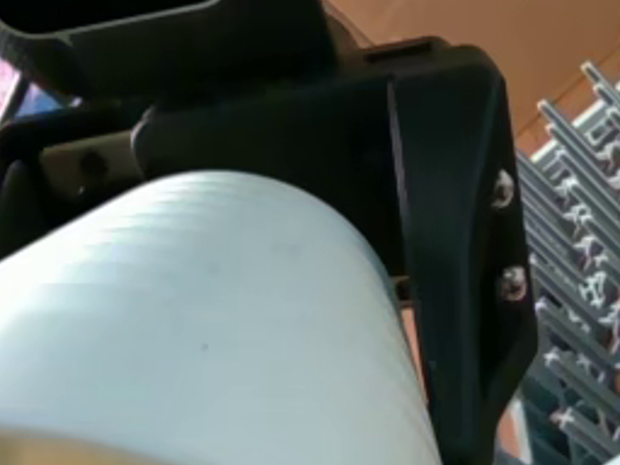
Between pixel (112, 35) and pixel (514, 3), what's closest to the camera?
Pixel (112, 35).

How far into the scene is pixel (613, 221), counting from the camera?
58.6 centimeters.

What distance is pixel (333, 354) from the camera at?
8.6 centimeters.

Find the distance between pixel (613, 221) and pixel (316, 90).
49.8 centimeters.

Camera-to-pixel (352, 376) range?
8.4 centimeters.

